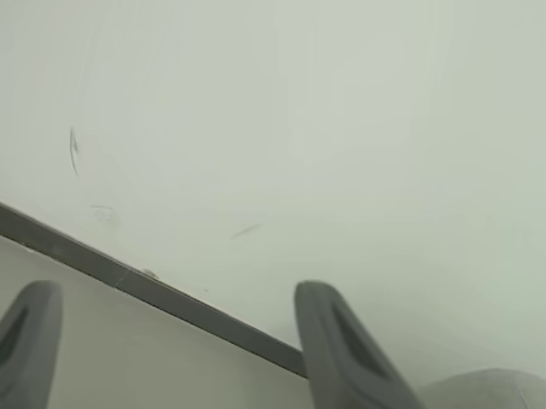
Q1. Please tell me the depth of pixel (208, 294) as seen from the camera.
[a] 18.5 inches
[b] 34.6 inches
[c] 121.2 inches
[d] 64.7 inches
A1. b

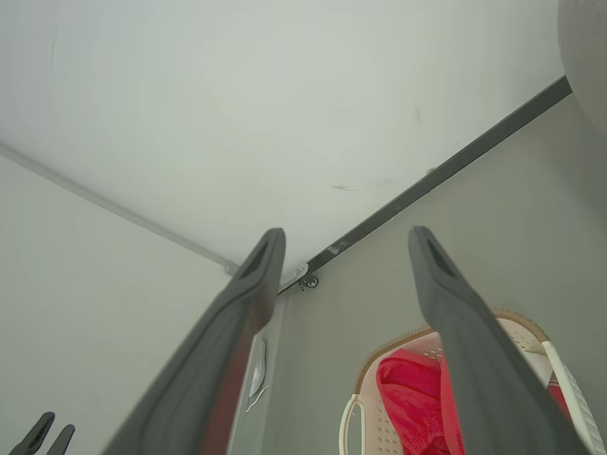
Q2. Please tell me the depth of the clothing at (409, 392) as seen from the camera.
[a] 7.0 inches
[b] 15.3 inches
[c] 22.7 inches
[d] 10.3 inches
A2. b

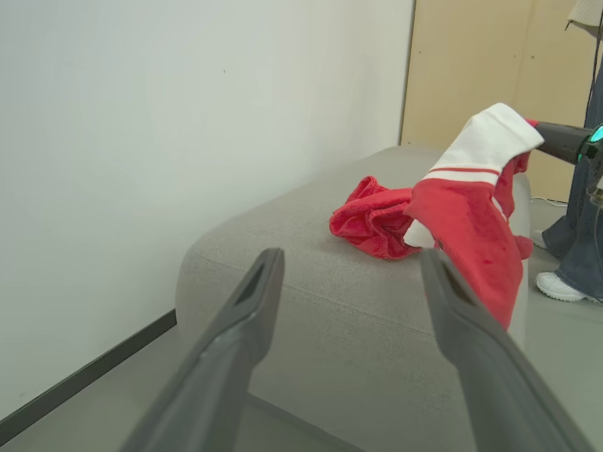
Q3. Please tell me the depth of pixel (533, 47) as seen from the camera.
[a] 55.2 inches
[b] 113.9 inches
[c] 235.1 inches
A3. a

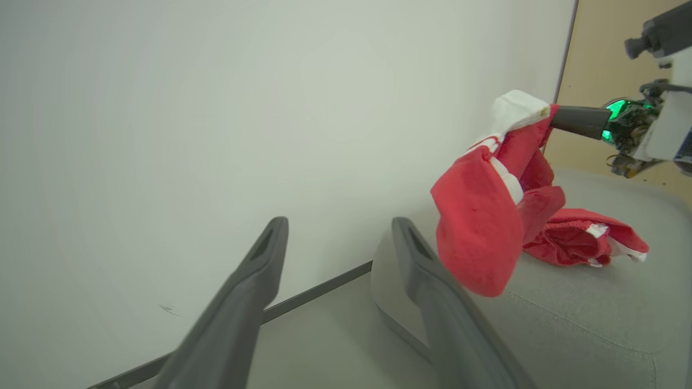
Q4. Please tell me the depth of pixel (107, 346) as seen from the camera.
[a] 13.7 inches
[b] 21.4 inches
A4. b

